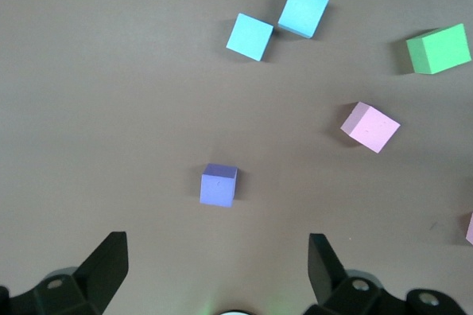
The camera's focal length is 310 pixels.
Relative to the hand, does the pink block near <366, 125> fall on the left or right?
It's right for the pink block near <366, 125>.
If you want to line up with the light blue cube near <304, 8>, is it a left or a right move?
Right, I think.
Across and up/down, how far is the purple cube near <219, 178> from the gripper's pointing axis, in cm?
It's 2.2 cm left and 5.4 cm down in the gripper's frame.
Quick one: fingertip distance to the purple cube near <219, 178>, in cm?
It's 40.7 cm.
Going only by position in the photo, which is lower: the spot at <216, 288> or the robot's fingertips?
In the photo, the spot at <216, 288> appears lower than the robot's fingertips.
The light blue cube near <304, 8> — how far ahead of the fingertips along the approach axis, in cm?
Close to 34.4 cm.
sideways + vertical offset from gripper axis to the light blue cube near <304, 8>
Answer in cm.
You'd move 11.6 cm right and 23.3 cm up.
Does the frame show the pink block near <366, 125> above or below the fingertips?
In the frame, the pink block near <366, 125> is above the fingertips.
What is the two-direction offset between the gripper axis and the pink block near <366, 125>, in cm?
The sideways and vertical offset from the gripper's axis to the pink block near <366, 125> is 22.6 cm right and 4.7 cm up.
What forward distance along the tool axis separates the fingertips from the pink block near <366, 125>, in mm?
It's 356 mm.
